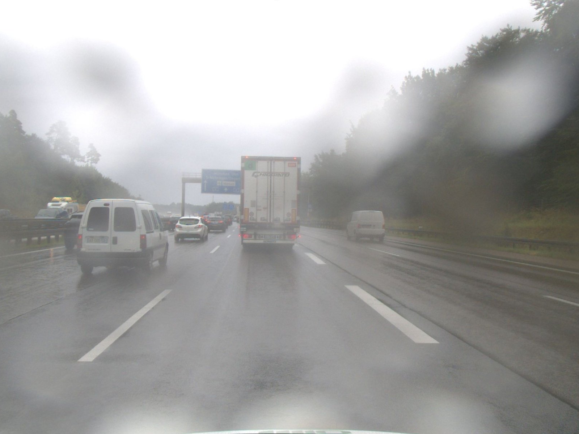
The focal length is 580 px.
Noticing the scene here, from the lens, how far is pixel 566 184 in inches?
1642

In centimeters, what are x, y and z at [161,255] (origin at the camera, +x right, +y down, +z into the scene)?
(-371, 108, 1686)

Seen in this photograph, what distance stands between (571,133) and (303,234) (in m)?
26.0

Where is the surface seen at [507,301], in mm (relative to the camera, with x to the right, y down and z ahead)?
(4145, 1529, 11227)

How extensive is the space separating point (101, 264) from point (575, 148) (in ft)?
124

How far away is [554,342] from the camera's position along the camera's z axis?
7.43 m

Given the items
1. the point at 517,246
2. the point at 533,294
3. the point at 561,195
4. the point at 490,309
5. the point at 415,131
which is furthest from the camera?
the point at 415,131

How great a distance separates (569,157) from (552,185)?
2.38 meters

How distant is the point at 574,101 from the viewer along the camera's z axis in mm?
44670

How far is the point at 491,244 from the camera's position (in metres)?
35.7

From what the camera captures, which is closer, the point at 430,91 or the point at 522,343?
the point at 522,343

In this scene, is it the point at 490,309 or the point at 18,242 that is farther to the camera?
the point at 18,242

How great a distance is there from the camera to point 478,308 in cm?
1025

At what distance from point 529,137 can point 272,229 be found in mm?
28642

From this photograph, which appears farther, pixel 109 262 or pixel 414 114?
pixel 414 114

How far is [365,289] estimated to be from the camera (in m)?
12.7

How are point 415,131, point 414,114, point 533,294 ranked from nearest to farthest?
point 533,294, point 415,131, point 414,114

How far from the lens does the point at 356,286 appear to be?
12.9 metres

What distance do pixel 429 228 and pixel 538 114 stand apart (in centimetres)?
1398

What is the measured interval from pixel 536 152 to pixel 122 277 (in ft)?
149

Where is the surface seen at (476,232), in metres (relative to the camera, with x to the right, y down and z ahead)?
(13.05, 1.01, 41.12)

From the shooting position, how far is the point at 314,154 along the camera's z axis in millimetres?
25226

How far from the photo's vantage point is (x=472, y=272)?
56.1 ft
